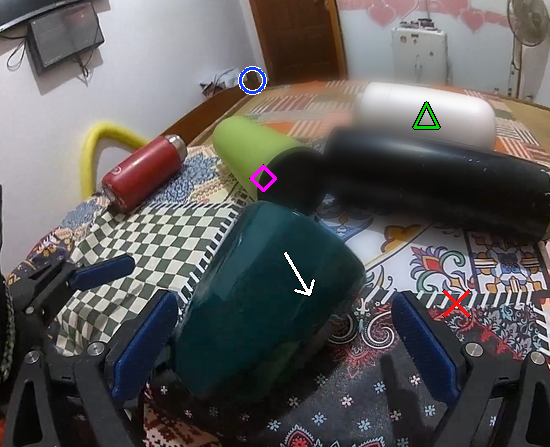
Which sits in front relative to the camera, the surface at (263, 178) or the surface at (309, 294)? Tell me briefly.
Closer: the surface at (309, 294)
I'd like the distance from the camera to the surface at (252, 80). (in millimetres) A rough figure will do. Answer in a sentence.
The surface at (252, 80) sits about 1301 millimeters away.
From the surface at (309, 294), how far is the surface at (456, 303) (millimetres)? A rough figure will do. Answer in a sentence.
It's about 110 millimeters.
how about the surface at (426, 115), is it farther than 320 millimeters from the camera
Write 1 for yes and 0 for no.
0
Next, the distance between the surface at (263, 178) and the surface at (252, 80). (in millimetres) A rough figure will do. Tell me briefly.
Approximately 1352 millimeters.
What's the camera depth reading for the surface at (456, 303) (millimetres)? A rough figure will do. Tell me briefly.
Looks like 132 millimeters.
